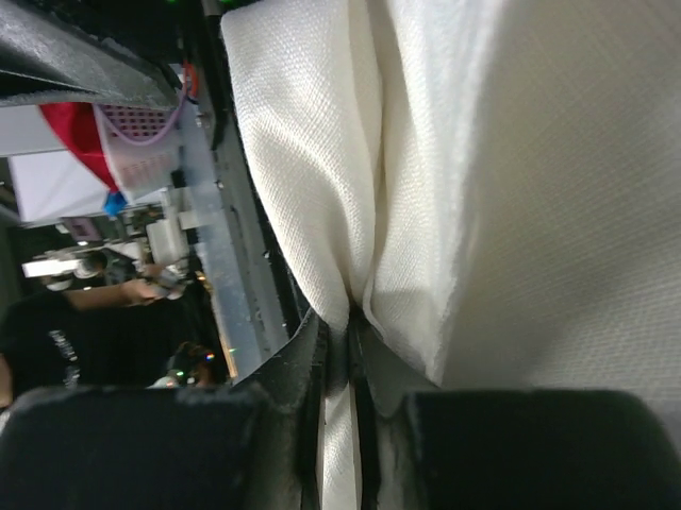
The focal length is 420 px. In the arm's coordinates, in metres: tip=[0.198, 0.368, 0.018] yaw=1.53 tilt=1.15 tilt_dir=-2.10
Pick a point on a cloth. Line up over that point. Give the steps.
Cloth: at (464, 159)
Spot straight below the gripper: (353, 309)
Offset right in the picture: about 0.053 m
Offset up in the picture: about 0.064 m
Picture right, in the arm's axes = (cos(yaw), sin(yaw)) = (cos(1.53), sin(1.53)) = (0.041, 0.999)
Picture up, in the arm's axes = (-sin(yaw), cos(yaw)) = (-0.999, 0.041)
Move = offset right * picture right + offset up * picture up = 0.053 * (0.041, 0.999) + 0.064 * (-0.999, 0.041) = (-0.062, 0.056) m
New position = tip + move = (0.198, 0.368) + (-0.062, 0.056) = (0.136, 0.424) m
Length of the move = sqrt((-0.062)^2 + 0.056^2) = 0.084 m
Lined up to begin with (within 0.02 m)? 0.084 >= 0.02, so no
